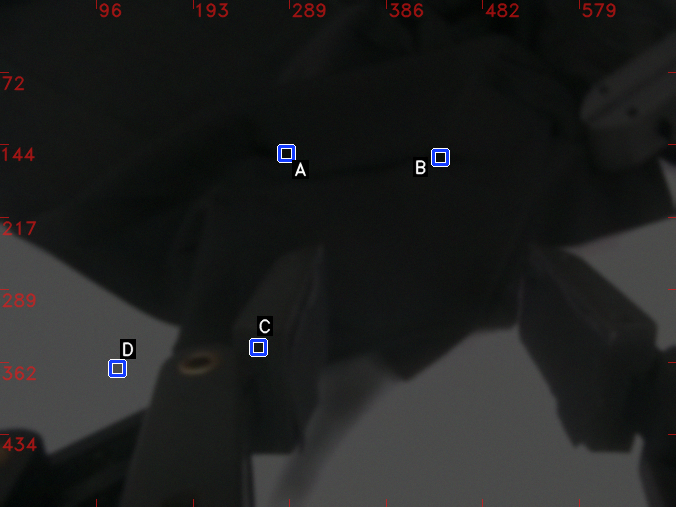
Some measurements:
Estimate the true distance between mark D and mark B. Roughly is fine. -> 12 cm
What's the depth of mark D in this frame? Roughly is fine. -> 13 cm
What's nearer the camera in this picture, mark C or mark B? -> Mark C
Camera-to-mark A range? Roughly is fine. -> 16 cm
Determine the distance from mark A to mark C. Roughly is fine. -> 10 cm
